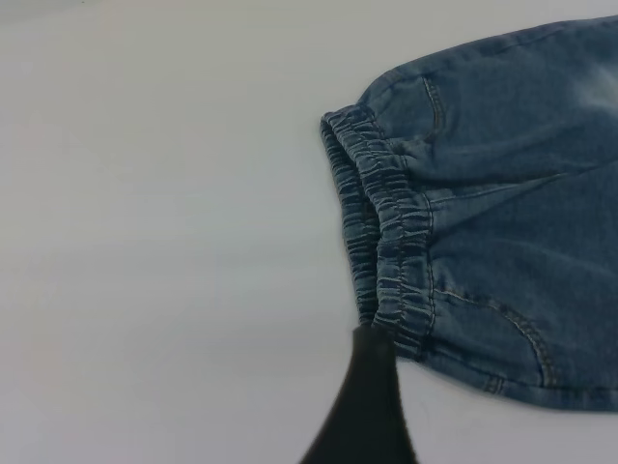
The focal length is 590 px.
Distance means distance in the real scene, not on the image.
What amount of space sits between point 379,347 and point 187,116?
0.457m

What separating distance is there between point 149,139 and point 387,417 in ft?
1.552

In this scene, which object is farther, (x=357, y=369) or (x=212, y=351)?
(x=212, y=351)

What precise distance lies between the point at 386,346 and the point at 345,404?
0.069ft

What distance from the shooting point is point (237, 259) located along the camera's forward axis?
0.467 meters

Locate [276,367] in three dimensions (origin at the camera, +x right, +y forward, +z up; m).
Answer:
(-0.029, 0.445, -0.097)

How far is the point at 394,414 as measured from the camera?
0.093 meters

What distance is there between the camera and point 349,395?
0.097 meters

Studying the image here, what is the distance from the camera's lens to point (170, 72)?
555mm

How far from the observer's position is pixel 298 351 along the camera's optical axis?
0.449m

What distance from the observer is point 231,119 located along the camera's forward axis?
53.1cm

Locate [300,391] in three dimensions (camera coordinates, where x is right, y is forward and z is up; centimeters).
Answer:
(-1.1, 43.9, -11.3)

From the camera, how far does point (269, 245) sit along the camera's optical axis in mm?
471

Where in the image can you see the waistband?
(395,232)

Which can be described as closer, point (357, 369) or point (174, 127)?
point (357, 369)

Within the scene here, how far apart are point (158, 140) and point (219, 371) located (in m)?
0.212

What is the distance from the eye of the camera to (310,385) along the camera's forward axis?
17.33 inches
